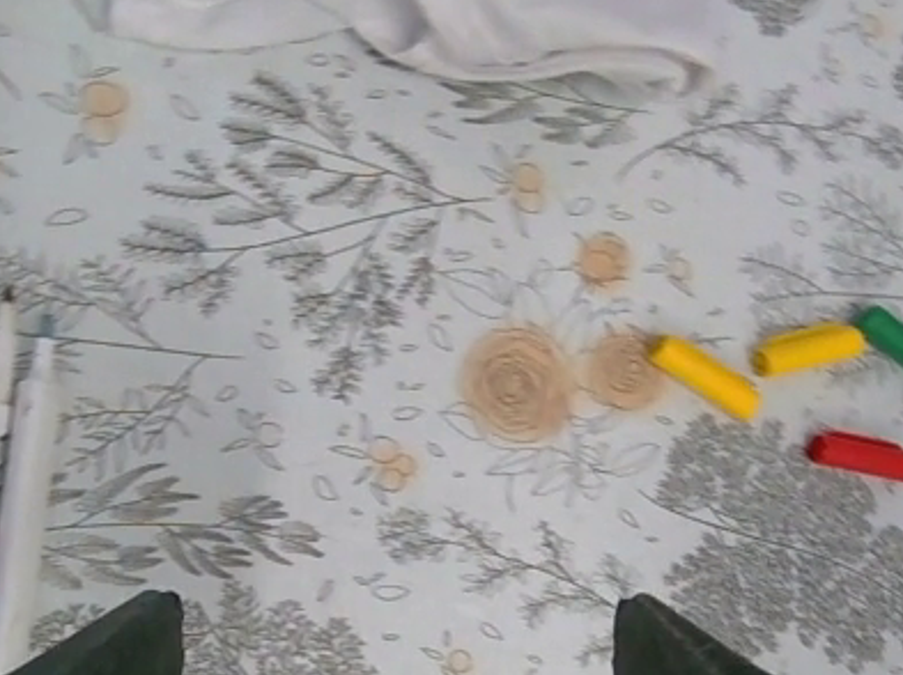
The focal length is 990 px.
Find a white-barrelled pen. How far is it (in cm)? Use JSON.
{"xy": [33, 425], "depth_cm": 27.8}
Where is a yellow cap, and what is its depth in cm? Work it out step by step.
Pixel: (676, 357)
Edge pixels: (654, 344), (757, 408)
Span in the image = sqrt((757 - 654)**2 + (408 - 344)**2) = 121 px
Actual span ~ 4.4 cm
Distance = focal length * actual span / span in the image = 990 * 4.4 / 121 = 36.0 cm
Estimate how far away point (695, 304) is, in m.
0.351
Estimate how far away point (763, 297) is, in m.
0.360
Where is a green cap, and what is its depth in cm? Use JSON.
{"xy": [892, 338], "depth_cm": 36.4}
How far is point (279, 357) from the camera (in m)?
0.309
